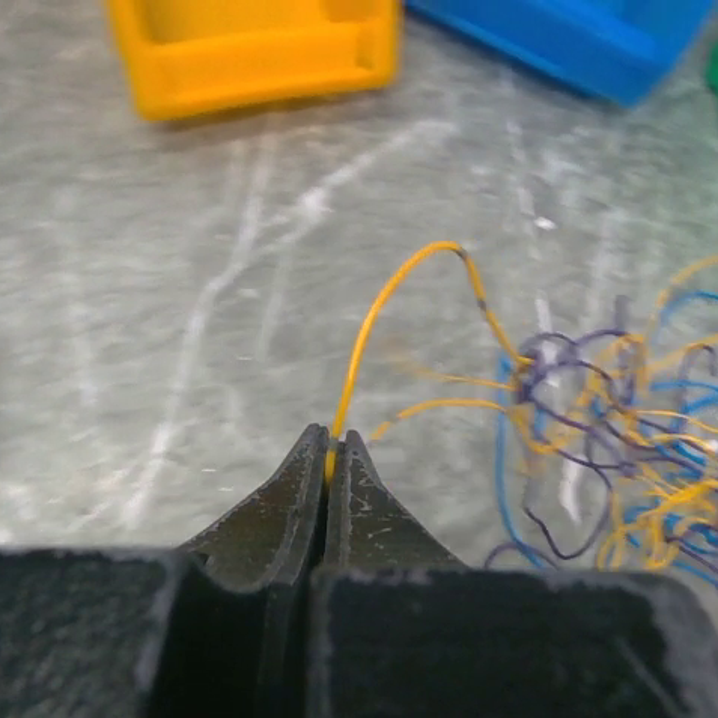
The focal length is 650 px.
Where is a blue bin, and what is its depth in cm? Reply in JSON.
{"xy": [607, 45], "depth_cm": 31.1}
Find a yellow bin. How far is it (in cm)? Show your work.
Pixel: (217, 53)
Edges: (124, 60), (396, 60)
Size in pixels = 396 - 124 = 272 px
Real size ≈ 11.9 cm
Depth = focal length * real size / size in pixels = 650 * 11.9 / 272 = 28.4 cm
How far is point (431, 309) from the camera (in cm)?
31.2
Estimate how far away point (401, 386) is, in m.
0.298
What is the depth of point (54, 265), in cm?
27.6
